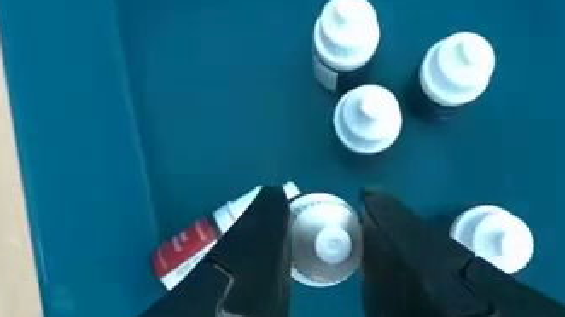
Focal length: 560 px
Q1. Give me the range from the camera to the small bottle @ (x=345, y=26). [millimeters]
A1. 148 mm from the camera.

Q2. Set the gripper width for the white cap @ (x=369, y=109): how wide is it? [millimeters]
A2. Somewhere near 18 mm.

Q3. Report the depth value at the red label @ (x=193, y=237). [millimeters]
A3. Close to 164 mm.

